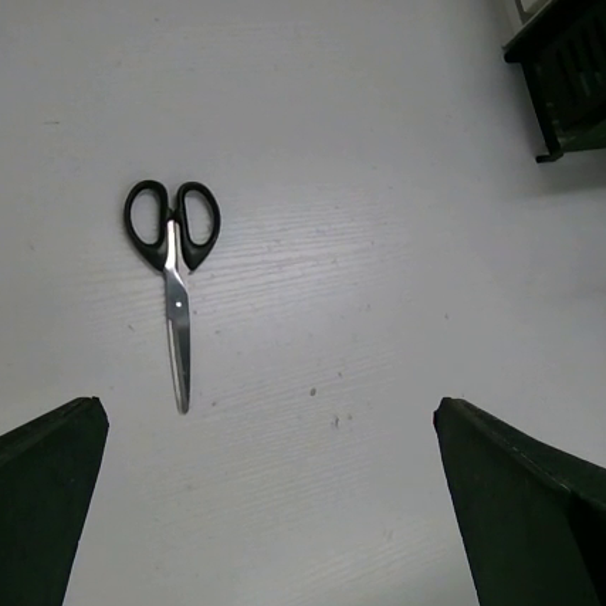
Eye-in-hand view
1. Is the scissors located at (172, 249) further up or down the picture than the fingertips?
up
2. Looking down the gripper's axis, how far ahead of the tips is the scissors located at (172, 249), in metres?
0.206
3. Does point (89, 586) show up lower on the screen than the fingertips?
yes
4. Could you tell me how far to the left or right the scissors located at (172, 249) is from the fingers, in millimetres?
left: 74
